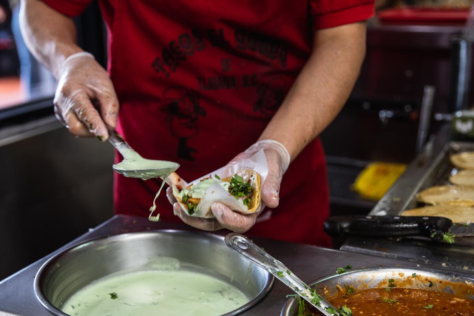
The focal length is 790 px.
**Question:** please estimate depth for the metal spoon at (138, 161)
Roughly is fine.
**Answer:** 115 centimetres.

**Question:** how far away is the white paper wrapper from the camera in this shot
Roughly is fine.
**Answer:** 104 centimetres.

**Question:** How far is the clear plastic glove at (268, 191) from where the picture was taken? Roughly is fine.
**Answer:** 108 centimetres.

